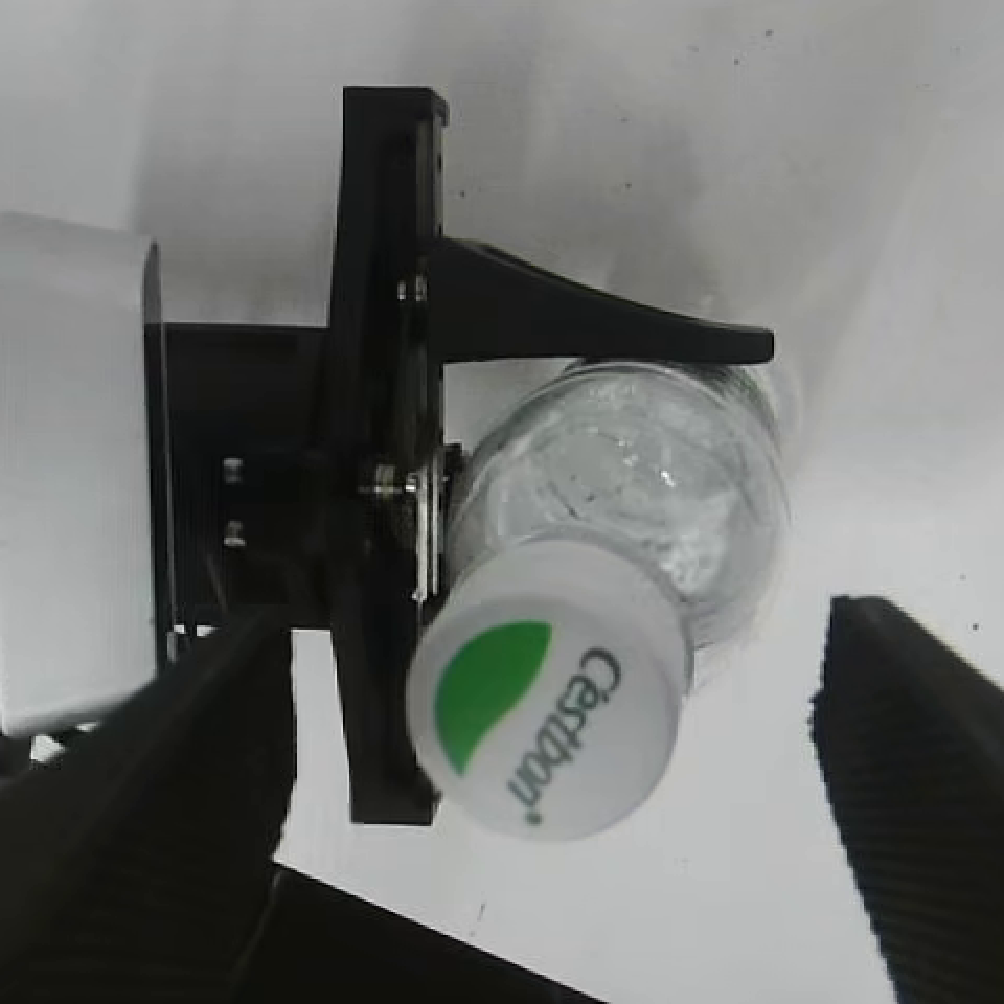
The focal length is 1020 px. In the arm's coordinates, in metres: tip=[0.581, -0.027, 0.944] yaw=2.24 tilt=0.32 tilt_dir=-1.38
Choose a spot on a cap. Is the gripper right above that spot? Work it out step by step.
Cap: pixel (549, 712)
Going straight down, the gripper lands at: (560, 678)
Error right in the picture ≈ 0.001 m
Error up in the picture ≈ 0.002 m
Picture right, in the arm's axes = (cos(yaw), sin(yaw)) = (cos(2.24), sin(2.24)) = (-0.620, 0.784)
Picture up, in the arm's axes = (-sin(yaw), cos(yaw)) = (-0.784, -0.620)
Move = error right × picture right + error up × picture up = 0.001 × (-0.620, 0.784) + 0.002 × (-0.784, -0.620) = (-0.002, 0.000) m
Target = tip + move = (0.581, -0.027) + (-0.002, 0.000) = (0.579, -0.027) m
Length of the move = √((-0.002)² + 0.000²) = 0.002 m
Lined up (within 0.02 m)? 0.002 < 0.02, so yes
